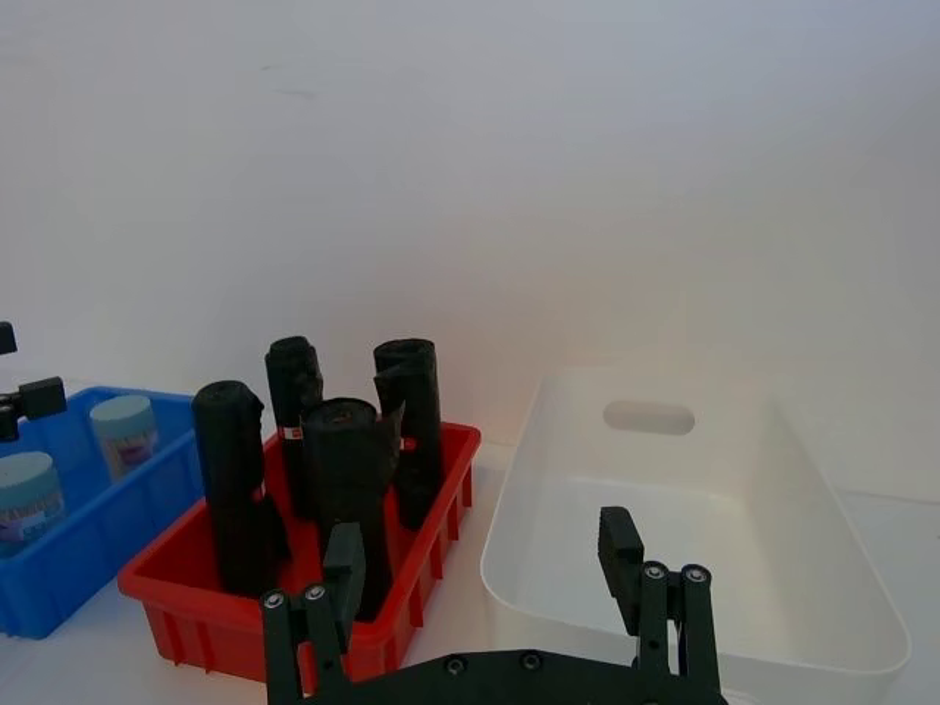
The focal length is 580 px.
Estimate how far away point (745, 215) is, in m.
0.477
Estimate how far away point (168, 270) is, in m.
0.659
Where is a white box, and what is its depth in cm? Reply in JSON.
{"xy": [716, 478], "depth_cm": 51.0}
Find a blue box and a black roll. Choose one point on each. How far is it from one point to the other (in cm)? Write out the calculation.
Blue box: at (50, 579), depth ≈ 38.8 cm
Black roll: at (250, 536), depth ≈ 39.4 cm
Gap in the image plane ≈ 13.7 cm
Depth gap = 39.4 - 38.8 = 0.6 cm
Straight-line distance = √(gap in the image plane² + depth gap²) = √(13.7² + 0.6²) = 13.7 cm
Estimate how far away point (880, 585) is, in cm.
27.5
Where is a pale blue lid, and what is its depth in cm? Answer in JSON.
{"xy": [122, 417], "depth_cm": 50.8}
